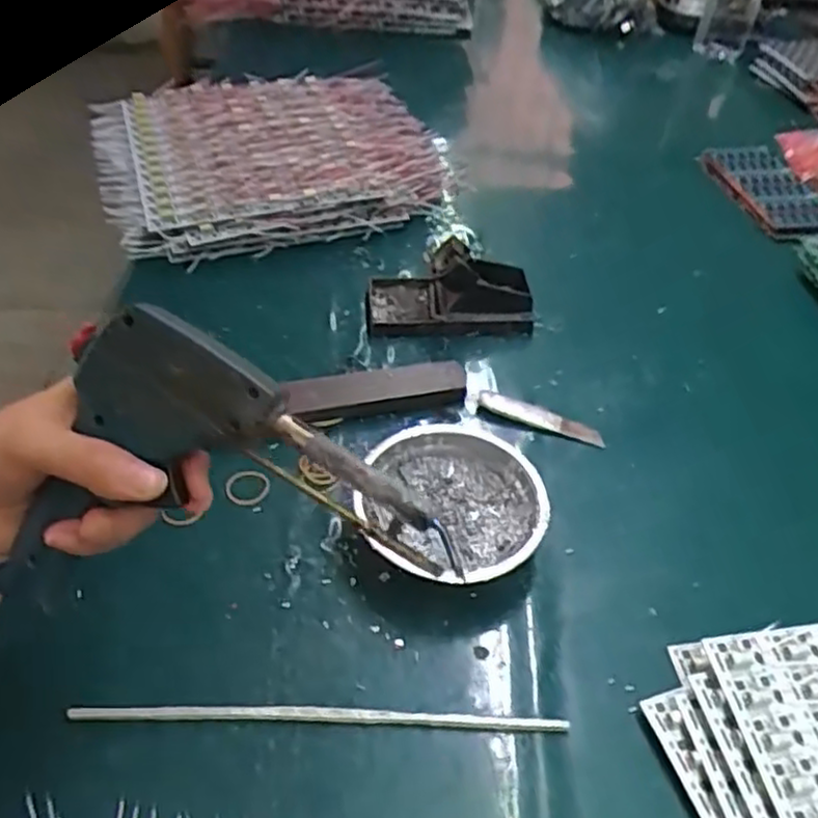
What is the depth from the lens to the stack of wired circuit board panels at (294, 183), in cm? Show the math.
Edges: (104, 213), (445, 144)
Real span across the view ≈ 38.0 cm
Apparent span = √((445 - 104)² + (213 - 144)²) = 348 px
Focal length ≈ 750 px
Depth = focal length × real span / apparent span = 750 × 38.0 / 348 = 81.9 cm
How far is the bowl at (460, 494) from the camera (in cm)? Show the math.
Edges: (352, 501), (550, 501)
Real span across the view ≈ 13.9 cm
Apparent span = 550 - 352 = 198 px
Depth = focal length × real span / apparent span = 750 × 13.9 / 198 = 52.7 cm
